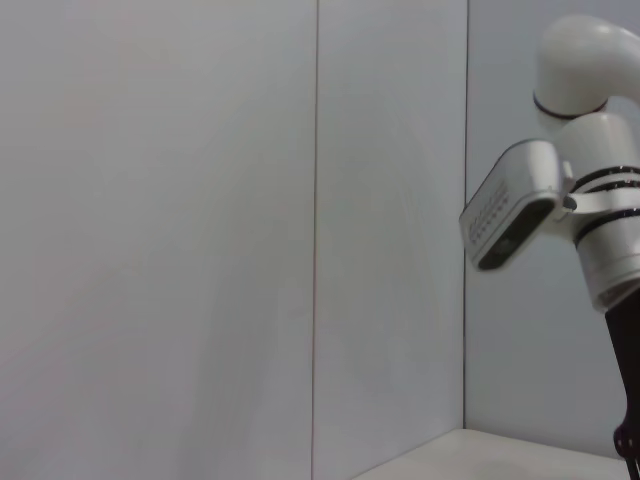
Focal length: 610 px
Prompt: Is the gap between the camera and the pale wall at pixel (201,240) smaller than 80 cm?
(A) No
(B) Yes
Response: (B) Yes

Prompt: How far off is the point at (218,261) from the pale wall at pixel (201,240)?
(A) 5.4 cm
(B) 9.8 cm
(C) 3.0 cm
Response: (C) 3.0 cm

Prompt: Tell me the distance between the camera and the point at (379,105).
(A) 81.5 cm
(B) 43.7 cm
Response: (A) 81.5 cm

